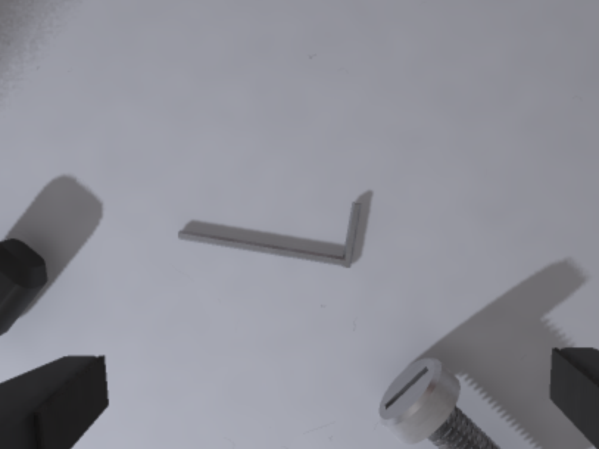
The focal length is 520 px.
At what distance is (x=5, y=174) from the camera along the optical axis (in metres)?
0.20

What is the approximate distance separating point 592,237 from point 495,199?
39mm

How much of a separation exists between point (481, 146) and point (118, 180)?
134 millimetres

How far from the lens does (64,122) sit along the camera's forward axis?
0.634 ft

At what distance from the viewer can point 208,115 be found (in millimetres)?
189

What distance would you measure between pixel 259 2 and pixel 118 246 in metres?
0.10

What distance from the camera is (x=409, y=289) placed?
7.57 inches

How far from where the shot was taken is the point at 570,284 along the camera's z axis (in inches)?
7.40

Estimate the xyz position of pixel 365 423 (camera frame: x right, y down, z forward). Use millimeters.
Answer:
(26, 78, 200)

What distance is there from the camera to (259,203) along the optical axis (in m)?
0.19

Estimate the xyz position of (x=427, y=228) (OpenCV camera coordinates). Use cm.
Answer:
(4.7, 0.2, 18.9)

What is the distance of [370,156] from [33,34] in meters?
0.13

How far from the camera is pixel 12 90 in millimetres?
193

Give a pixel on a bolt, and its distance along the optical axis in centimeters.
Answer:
[427,408], 16.7 centimeters

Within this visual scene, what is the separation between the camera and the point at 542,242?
0.19 meters

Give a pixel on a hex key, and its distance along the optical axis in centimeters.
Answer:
(286,250), 19.1 centimeters
